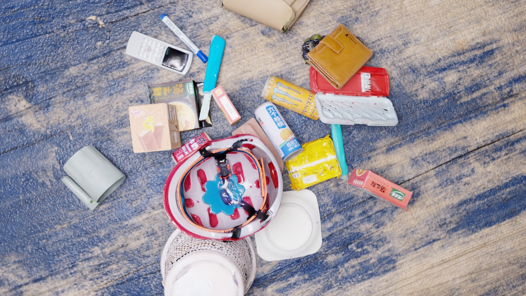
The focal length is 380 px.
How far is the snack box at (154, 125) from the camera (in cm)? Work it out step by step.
Edge pixels: (130, 130), (178, 125)
Real span across the view ~ 10.0 cm
Apparent span = sqrt((178 - 130)**2 + (130 - 125)**2) = 48 px
Depth = focal length * real span / apparent span = 380 * 10.0 / 48 = 79.2 cm
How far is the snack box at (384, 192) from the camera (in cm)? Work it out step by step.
Edge pixels: (351, 173), (409, 201)
Real span across the view ~ 14.8 cm
Apparent span = sqrt((409 - 351)**2 + (201 - 173)**2) = 64 px
Depth = focal length * real span / apparent span = 380 * 14.8 / 64 = 87.9 cm
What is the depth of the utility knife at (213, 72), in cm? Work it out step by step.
Edge pixels: (219, 36), (202, 120)
Real span across the view ~ 19.6 cm
Apparent span = sqrt((219 - 202)**2 + (120 - 36)**2) = 86 px
Depth = focal length * real span / apparent span = 380 * 19.6 / 86 = 86.6 cm
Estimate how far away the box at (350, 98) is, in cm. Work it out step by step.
Edge pixels: (310, 89), (389, 89)
Real span across the view ~ 18.2 cm
Apparent span = 389 - 310 = 79 px
Depth = focal length * real span / apparent span = 380 * 18.2 / 79 = 87.5 cm
